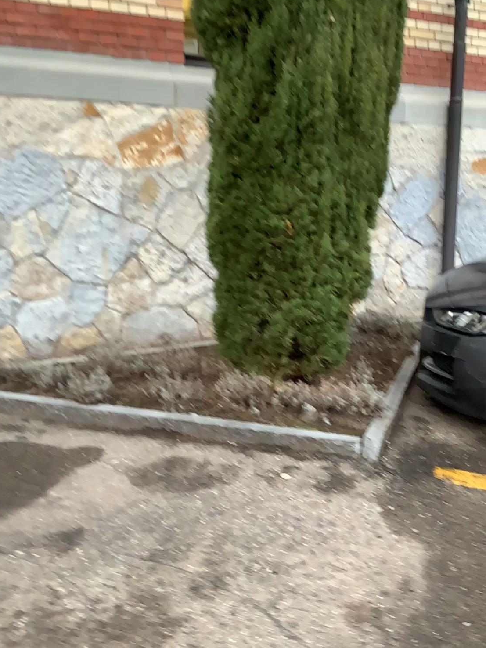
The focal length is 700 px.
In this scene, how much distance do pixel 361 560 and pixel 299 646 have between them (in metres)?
0.49

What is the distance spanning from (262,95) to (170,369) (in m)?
1.59

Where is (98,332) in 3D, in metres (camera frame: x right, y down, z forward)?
(-0.98, 0.06, 4.81)

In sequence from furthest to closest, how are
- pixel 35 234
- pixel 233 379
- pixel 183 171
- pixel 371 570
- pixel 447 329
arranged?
pixel 183 171, pixel 35 234, pixel 233 379, pixel 447 329, pixel 371 570

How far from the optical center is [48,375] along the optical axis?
13.4 feet

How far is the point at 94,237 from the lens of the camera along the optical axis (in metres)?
4.71

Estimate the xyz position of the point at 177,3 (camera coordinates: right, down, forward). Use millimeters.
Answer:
(-451, -2190, 4717)

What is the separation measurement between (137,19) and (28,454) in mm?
2931

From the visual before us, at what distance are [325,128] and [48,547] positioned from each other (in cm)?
221

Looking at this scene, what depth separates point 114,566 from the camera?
2450 millimetres

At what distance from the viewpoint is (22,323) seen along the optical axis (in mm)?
4634

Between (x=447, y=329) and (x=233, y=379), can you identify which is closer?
(x=447, y=329)

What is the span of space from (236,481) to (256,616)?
36.1 inches

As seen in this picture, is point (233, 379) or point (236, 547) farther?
point (233, 379)

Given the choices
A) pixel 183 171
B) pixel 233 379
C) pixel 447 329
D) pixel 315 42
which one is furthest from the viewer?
pixel 183 171

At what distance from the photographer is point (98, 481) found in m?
3.08

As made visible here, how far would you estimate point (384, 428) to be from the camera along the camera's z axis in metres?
3.35

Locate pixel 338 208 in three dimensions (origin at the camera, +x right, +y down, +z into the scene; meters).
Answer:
(0.48, -0.59, 3.52)

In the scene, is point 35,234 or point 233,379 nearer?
point 233,379

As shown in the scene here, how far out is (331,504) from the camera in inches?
114

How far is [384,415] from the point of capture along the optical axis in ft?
11.2

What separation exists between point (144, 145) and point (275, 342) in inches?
73.9

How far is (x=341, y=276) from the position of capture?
362 cm
